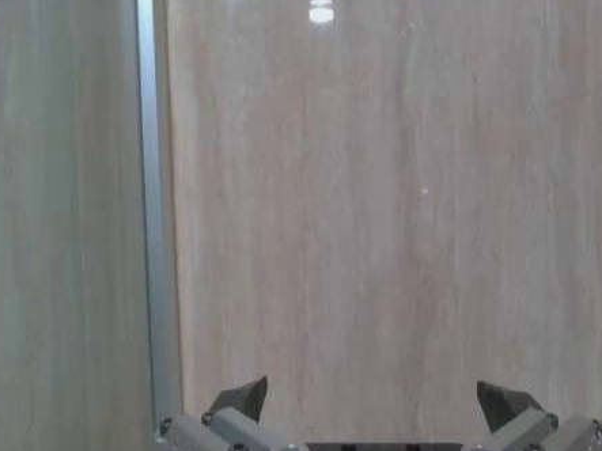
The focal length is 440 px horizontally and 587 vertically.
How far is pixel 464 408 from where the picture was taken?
0.64 meters

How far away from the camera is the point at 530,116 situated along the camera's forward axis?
63.1 centimetres

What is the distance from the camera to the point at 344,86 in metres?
0.67

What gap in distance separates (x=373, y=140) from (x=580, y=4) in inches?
13.88

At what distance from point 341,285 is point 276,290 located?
98mm

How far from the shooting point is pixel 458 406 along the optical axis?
2.086ft

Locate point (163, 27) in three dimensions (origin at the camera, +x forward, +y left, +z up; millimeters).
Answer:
(682, 196, 215)

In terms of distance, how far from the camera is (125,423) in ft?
2.12

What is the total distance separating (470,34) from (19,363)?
29.53 inches

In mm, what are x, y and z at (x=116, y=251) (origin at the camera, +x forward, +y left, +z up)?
(664, 259, -30)

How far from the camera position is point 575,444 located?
13.5 centimetres

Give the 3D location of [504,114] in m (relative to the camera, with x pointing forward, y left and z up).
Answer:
(0.636, -0.308, 0.126)

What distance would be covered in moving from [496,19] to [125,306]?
628mm

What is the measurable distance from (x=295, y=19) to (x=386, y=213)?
0.26 m

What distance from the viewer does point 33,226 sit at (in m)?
0.68

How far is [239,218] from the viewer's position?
68.0 cm

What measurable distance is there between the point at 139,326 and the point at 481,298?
1.646 ft

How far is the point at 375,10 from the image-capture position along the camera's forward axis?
66.7 cm
